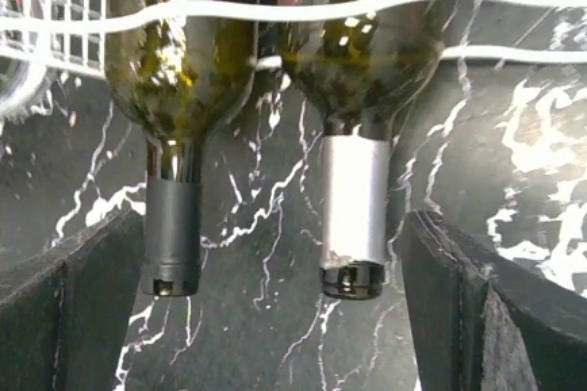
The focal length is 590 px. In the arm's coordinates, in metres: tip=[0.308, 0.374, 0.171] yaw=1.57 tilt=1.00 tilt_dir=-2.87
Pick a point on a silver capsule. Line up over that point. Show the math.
Silver capsule: pixel (355, 210)
Where the gripper would land: (380, 213)
Offset right in the picture ≈ -0.010 m
Offset up in the picture ≈ 0.002 m
Picture right, in the arm's axes = (cos(yaw), sin(yaw)) = (cos(1.57), sin(1.57)) = (0.001, 1.000)
Picture up, in the arm's axes = (-sin(yaw), cos(yaw)) = (-1.000, 0.001)
Move = offset right · picture right + offset up · picture up = -0.010 · (0.001, 1.000) + 0.002 · (-1.000, 0.001) = (-0.002, -0.010) m
Target = tip + move = (0.308, 0.374) + (-0.002, -0.010) = (0.306, 0.364) m
Distance to move = √((-0.002)² + (-0.010)²) = 0.010 m
Lined up before moving (within 0.02 m)? 0.010 < 0.02, so yes
